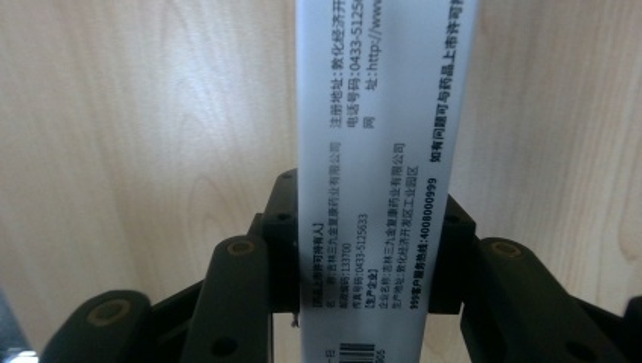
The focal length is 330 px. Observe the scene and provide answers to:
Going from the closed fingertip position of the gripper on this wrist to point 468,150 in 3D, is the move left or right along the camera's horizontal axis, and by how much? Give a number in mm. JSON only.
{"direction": "right", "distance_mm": 62}

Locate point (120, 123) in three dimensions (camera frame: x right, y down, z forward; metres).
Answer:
(-0.092, -0.027, 0.151)

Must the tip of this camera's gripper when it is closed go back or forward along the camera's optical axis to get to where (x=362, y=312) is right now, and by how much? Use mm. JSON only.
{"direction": "back", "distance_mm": 35}

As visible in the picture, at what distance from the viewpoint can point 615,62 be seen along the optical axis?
5.57 inches

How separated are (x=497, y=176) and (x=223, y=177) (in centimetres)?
13.5

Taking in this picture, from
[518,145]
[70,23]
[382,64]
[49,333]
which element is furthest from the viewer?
[49,333]

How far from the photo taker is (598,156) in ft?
0.518

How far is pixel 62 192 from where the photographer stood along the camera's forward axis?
0.164 metres

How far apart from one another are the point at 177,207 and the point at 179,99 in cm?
5.5

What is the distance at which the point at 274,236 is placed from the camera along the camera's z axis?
3.10 inches

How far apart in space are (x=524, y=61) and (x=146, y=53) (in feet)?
0.533

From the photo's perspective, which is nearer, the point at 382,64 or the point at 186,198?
the point at 382,64

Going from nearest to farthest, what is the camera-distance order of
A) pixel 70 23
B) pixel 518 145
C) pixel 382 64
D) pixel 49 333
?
pixel 382 64 → pixel 70 23 → pixel 518 145 → pixel 49 333

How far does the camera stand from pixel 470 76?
0.471 ft

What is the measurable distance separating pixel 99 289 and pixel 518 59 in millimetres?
246

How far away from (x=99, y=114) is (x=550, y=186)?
219 mm

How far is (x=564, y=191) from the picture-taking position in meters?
0.165

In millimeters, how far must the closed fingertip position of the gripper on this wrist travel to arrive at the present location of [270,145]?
59

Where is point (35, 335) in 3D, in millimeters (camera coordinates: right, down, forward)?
(-174, 94, 201)

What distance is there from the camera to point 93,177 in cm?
16.1

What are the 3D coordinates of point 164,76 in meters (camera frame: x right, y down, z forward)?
(-0.068, -0.046, 0.143)

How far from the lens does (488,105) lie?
0.486 feet

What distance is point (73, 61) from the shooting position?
14.1cm

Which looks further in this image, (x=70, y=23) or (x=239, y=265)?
(x=70, y=23)

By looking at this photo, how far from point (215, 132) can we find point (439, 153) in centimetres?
11.6

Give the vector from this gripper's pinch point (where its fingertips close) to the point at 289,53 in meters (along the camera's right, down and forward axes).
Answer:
(-0.022, -0.061, 0.027)
